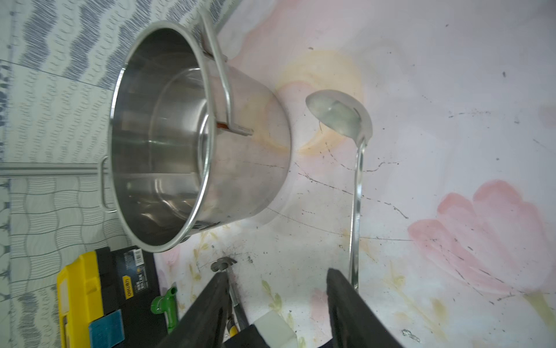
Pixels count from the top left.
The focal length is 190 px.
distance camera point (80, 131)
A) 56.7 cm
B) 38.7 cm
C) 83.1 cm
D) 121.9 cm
A
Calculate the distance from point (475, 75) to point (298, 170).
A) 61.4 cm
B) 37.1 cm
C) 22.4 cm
C
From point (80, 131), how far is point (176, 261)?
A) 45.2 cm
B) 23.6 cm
A
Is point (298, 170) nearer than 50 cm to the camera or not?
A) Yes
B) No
A
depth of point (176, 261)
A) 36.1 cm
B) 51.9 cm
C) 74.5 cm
B
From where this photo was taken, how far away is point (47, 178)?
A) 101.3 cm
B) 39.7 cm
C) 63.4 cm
C
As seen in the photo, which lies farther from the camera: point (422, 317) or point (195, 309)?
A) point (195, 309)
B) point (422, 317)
B
